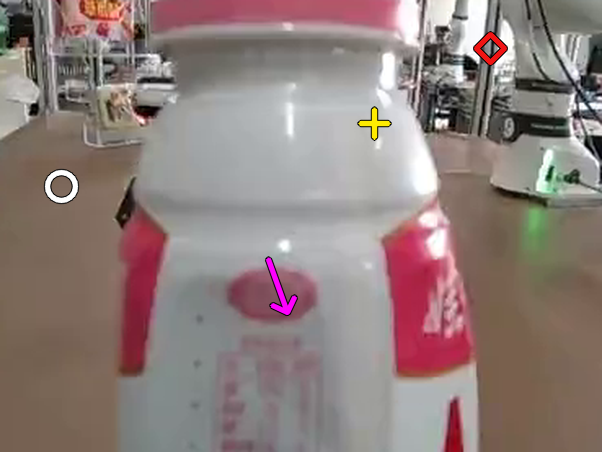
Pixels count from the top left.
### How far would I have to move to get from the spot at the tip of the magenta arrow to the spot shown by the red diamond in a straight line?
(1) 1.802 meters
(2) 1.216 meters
(1)

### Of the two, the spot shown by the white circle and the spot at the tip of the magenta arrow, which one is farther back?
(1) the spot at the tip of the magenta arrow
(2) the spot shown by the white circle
(2)

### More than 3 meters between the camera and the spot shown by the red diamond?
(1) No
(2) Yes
(1)

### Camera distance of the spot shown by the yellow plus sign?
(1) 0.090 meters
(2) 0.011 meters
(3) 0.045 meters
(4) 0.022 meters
(1)

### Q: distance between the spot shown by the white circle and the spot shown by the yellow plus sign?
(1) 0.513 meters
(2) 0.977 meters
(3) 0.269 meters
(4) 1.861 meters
(2)

